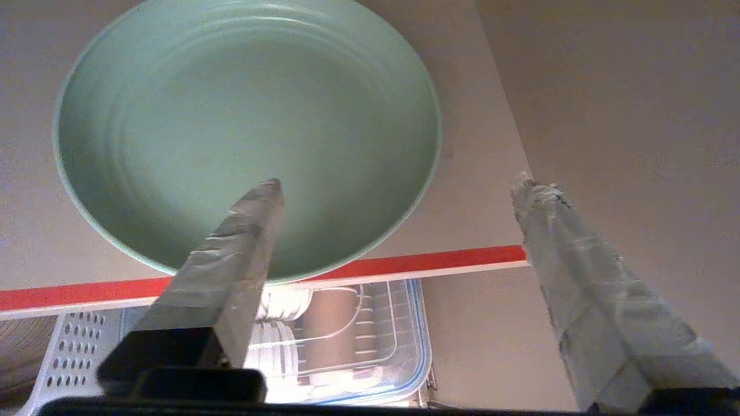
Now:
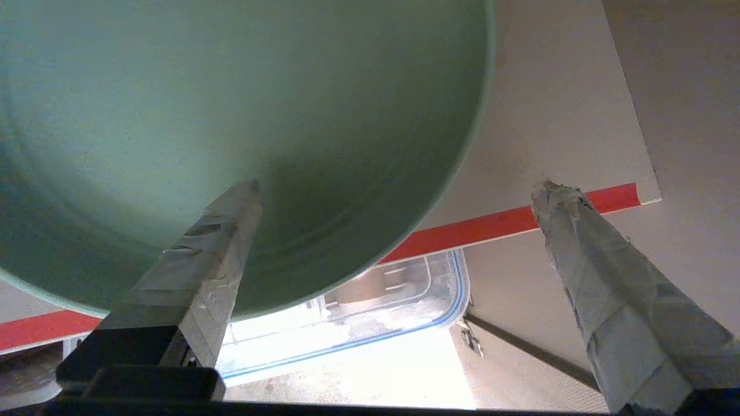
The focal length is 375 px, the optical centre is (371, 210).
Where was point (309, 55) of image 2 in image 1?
[325, 135]
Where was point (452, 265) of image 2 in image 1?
[417, 337]
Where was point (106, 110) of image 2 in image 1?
[181, 150]
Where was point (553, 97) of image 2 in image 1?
[487, 181]
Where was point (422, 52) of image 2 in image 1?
[401, 142]
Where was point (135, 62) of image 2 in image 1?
[207, 124]
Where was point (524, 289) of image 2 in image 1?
[477, 357]
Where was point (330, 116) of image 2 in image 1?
[335, 174]
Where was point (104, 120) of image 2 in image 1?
[179, 156]
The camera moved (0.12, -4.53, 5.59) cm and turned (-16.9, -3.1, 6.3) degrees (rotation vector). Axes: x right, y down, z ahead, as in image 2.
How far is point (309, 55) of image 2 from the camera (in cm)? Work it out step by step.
In image 1: (325, 135)
Lens distortion: small
With the camera's turn undone = (325, 135) rotated by (16.9, 3.1, -6.3) degrees = (326, 15)
Parallax in y = 15 - 55 = -40 px
Pixels from centre = 15 - 210 = -195 px
Depth = (focal length * move down - pixels from centre * move ahead) / parallax = (375 * (-4.53) - (-195) * 5.59) / (-40) = (-1698.75 - (-1090.05)) / (-40) = -608.7 / (-40) = 15.2 cm
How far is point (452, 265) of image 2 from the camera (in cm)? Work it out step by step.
In image 1: (417, 337)
Lens distortion: small
With the camera's turn undone = (417, 337) rotated by (16.9, 3.1, -6.3) degrees = (442, 216)
Parallax in y = 216 - 265 = -49 px
Pixels from centre = 216 - 210 = 6 px
Depth = (focal length * move down - pixels from centre * move ahead) / parallax = (375 * (-4.53) - 6 * 5.59) / (-49) = (-1698.75 - 33.54) / (-49) = -1732.29 / (-49) = 35.4 cm
